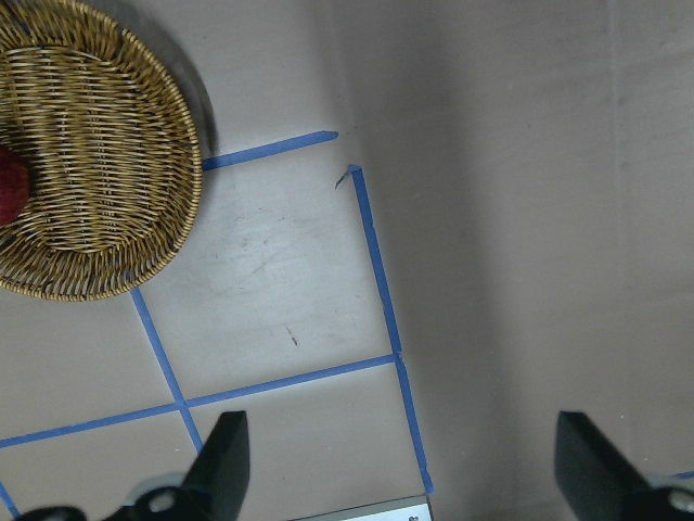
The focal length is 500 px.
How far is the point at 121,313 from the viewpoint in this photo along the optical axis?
490mm

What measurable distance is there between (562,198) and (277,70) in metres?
0.285

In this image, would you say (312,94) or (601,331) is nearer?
(312,94)

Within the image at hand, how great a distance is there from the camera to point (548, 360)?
531 mm

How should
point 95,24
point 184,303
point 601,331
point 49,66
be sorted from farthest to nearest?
point 601,331
point 184,303
point 49,66
point 95,24

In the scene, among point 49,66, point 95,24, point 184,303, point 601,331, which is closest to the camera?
point 95,24

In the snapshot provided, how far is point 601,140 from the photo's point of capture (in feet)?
1.496

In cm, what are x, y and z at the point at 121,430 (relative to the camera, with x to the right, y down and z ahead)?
(-24.5, 18.2, 53.4)

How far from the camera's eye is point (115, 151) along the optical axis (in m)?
0.435

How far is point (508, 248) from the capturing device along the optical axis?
1.595ft

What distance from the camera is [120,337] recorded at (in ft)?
1.637

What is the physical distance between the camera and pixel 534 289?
502 millimetres

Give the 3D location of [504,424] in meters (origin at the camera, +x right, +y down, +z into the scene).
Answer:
(0.169, 0.183, 0.555)

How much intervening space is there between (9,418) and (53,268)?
191mm

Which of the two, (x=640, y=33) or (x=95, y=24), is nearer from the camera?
(x=95, y=24)

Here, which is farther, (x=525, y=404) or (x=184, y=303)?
(x=525, y=404)

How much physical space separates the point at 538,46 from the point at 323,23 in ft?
0.601

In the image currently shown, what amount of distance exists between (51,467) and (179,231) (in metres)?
0.322

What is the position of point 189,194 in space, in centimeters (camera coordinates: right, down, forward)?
(-14.1, -5.6, 43.5)

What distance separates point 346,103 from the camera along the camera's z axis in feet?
1.428

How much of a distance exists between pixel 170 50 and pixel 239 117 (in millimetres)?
75

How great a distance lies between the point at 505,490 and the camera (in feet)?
1.923

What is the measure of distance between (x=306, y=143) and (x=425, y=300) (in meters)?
0.191
